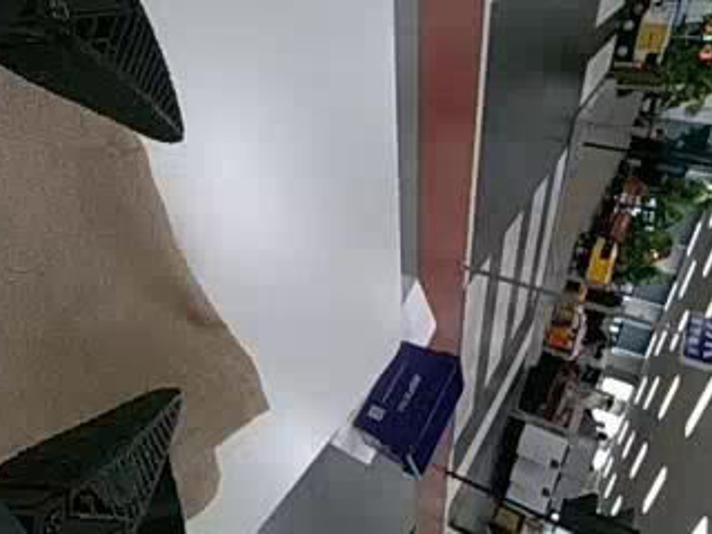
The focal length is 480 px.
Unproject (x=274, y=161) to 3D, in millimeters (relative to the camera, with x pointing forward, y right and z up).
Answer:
(466, -77, 102)

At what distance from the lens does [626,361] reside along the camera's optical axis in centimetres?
1051.6

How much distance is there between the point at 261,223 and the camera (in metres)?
0.476

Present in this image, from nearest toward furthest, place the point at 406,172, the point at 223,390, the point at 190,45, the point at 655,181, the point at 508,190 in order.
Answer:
the point at 190,45
the point at 223,390
the point at 406,172
the point at 508,190
the point at 655,181

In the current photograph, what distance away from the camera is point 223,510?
55.7cm

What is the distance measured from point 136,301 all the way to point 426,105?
9.037 feet

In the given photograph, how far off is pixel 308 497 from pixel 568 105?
5.132 metres

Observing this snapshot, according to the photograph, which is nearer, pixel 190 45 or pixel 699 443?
pixel 190 45

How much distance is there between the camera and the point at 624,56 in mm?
7515

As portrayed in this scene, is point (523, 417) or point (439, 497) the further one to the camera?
point (523, 417)

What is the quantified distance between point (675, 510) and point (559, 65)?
239.32 inches

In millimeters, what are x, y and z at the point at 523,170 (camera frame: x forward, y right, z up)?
(4669, 1655, 953)

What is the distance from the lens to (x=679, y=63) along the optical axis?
24.095 feet

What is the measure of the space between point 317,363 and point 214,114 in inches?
14.05

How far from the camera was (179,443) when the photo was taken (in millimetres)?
425

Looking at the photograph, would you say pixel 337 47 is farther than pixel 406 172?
No

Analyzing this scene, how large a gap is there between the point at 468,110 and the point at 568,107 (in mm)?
3126

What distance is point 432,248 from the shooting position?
3.431m

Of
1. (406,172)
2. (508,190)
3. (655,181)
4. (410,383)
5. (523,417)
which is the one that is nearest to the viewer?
(410,383)

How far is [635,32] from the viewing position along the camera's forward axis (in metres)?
7.295

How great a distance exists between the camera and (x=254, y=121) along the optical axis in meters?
0.431

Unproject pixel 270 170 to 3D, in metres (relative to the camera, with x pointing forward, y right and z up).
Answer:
(0.465, -0.081, 0.093)

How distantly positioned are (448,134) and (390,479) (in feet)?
9.066
